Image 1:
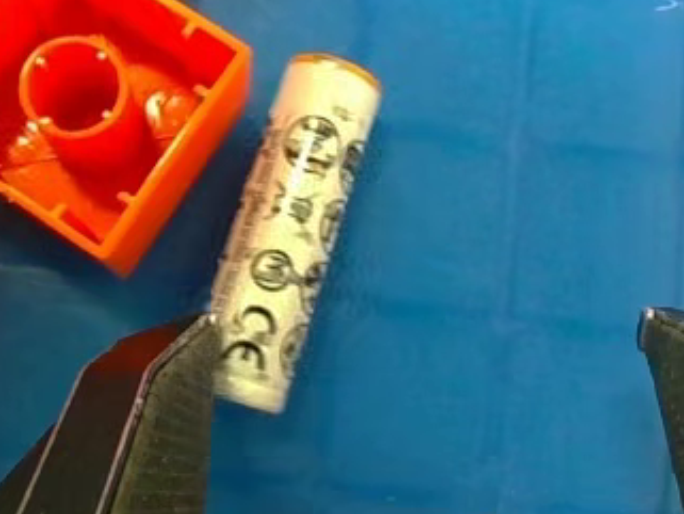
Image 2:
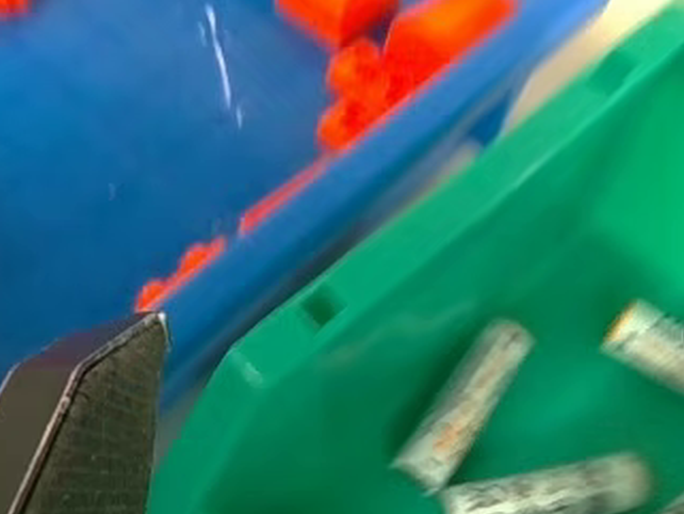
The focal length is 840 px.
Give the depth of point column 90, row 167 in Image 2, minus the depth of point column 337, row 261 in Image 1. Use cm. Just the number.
12.5
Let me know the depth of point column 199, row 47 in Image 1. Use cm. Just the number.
10.7
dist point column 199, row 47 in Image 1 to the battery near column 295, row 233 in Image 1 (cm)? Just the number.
2.7
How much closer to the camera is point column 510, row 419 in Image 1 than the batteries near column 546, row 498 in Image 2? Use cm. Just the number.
7.8
